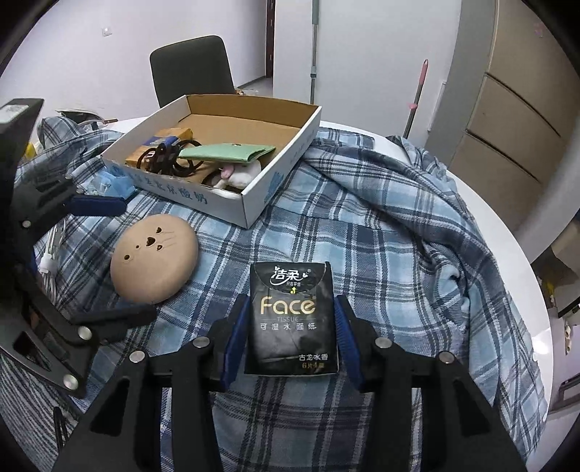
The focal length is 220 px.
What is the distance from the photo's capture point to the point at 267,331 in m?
0.109

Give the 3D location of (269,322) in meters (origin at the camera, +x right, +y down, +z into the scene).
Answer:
(-0.010, 0.042, 0.111)

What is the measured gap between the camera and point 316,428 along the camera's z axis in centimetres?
10.0

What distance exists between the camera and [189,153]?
181 mm

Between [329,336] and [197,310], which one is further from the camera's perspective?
[197,310]

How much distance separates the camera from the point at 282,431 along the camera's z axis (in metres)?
0.098

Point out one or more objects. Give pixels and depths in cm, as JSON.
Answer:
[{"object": "plaid shirt", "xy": [381, 236], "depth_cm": 19.1}, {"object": "black tissue pack", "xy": [292, 316], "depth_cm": 11.3}]

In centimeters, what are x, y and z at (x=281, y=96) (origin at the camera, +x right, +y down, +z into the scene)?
(-4.8, -90.5, 117.0)

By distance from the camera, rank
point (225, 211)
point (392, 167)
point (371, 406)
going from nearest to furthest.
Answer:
point (371, 406)
point (225, 211)
point (392, 167)

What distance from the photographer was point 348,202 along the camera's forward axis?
0.699ft

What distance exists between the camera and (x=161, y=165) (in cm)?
20.6

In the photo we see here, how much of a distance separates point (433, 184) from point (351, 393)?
0.637 feet

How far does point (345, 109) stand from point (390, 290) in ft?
4.183

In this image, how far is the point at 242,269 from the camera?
164 millimetres

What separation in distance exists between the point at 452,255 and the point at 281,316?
0.140 meters

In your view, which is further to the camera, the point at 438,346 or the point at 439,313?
the point at 439,313

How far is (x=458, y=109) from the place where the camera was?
605mm

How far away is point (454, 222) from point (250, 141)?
0.248 m
